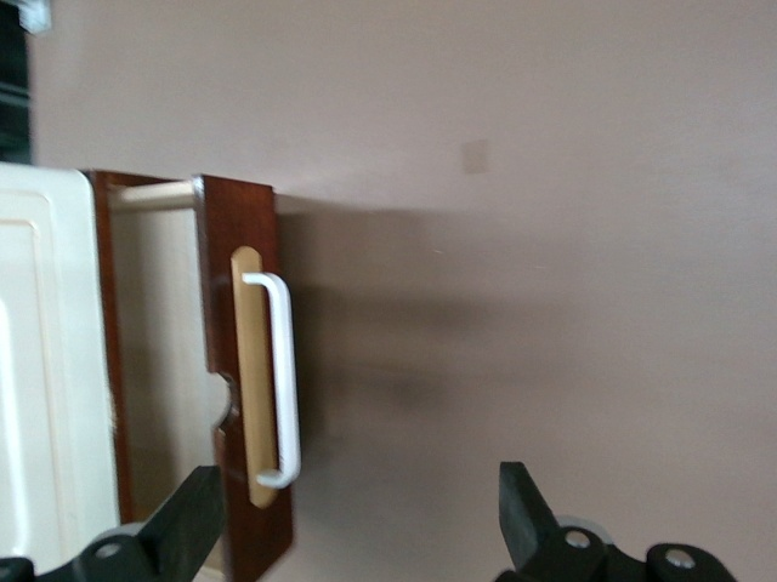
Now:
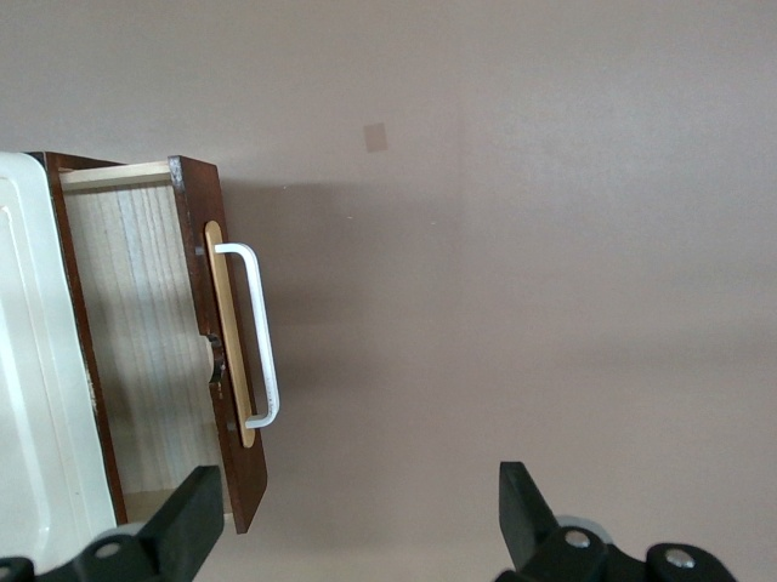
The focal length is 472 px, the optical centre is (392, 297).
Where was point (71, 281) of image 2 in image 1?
[104, 300]
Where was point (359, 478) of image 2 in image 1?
[419, 566]
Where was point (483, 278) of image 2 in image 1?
[603, 351]
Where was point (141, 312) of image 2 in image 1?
[180, 336]
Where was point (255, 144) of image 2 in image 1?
[343, 165]
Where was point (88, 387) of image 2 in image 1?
[106, 406]
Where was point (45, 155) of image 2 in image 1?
[93, 172]
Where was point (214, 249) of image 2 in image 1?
[241, 278]
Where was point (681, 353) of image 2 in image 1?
out of view
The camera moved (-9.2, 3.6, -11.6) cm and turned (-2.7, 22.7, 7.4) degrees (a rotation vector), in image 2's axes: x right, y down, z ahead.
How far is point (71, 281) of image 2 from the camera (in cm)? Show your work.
In image 1: (104, 300)
Lens distortion: small
With the camera's turn undone = (104, 300) rotated by (2.7, -22.7, -7.4) degrees = (-255, 343)
Disparity in x = -255 − 71 = -326 px
Pixels from centre = -255 − 392 = -647 px
Depth = (focal length × move right − pixels from centre × move ahead) / disparity = (472 × (-9.2) − (-647) × (-11.6)) / (-326) = (-4342.4 − 7505.2) / (-326) = -11847.6 / (-326) = 36.3 cm
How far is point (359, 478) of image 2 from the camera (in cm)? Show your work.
In image 1: (419, 566)
Lens distortion: small
With the camera's turn undone = (419, 566) rotated by (2.7, -22.7, -7.4) degrees = (263, 554)
Disparity in x = 263 − 359 = -96 px
Pixels from centre = 263 − 392 = -129 px
Depth = (focal length × move right − pixels from centre × move ahead) / disparity = (472 × (-9.2) − (-129) × (-11.6)) / (-96) = (-4342.4 − 1496.4) / (-96) = -5838.8 / (-96) = 60.8 cm
